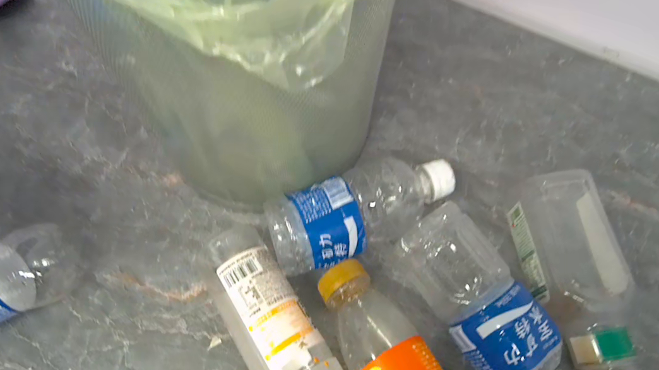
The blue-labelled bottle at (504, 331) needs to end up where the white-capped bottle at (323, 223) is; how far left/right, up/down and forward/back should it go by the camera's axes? 12.1 centimeters left, 6.8 centimeters up, 4.4 centimeters forward.
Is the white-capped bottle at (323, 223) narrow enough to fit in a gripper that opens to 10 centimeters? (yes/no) Yes.
